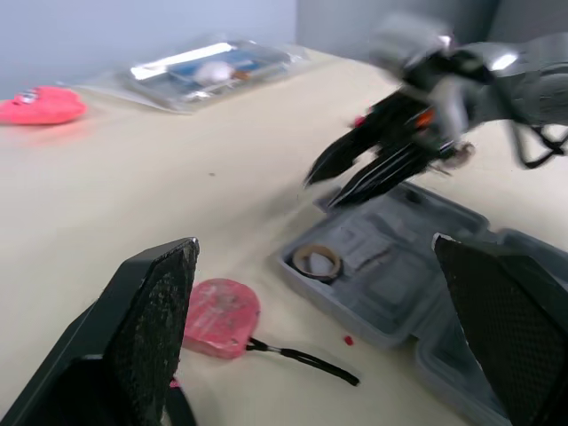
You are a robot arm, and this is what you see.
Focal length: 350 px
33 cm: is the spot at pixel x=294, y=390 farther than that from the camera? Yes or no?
no
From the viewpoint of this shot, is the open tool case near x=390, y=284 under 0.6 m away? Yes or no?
yes
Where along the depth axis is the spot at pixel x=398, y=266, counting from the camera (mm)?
about 289 mm
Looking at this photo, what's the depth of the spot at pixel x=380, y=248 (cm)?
about 30.6 cm
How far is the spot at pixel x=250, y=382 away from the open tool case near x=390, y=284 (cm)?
about 12.9 cm
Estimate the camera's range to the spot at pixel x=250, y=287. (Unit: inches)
about 10.7 in
